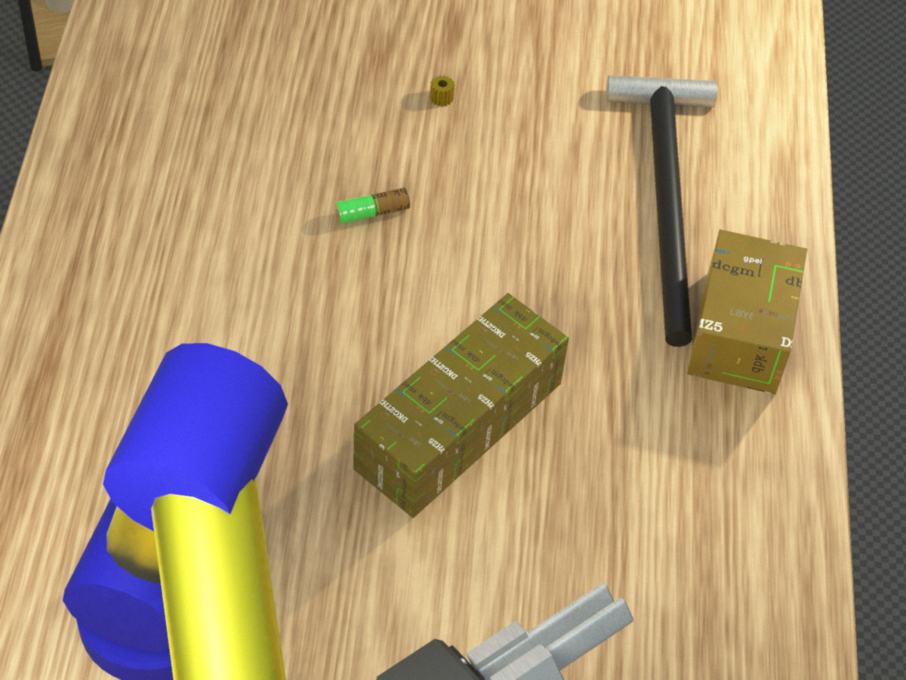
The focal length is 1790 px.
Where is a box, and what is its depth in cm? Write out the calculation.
Pixel: (459, 404)
Edges: (370, 483), (547, 322)
Apparent size = √((547 - 370)² + (483 - 322)²) = 239 px
True size ≈ 20.9 cm
Depth = focal length · true size / apparent size = 1790 · 20.9 / 239 = 156.5 cm
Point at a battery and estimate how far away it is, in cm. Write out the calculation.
Pixel: (372, 205)
Edges: (335, 213), (408, 197)
Apparent size = √((408 - 335)² + (213 - 197)²) = 75 px
True size ≈ 7.2 cm
Depth = focal length · true size / apparent size = 1790 · 7.2 / 75 = 171.8 cm
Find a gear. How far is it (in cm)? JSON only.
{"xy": [442, 91], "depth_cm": 179.8}
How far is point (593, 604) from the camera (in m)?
1.215
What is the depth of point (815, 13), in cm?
192.6
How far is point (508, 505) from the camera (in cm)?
153.8
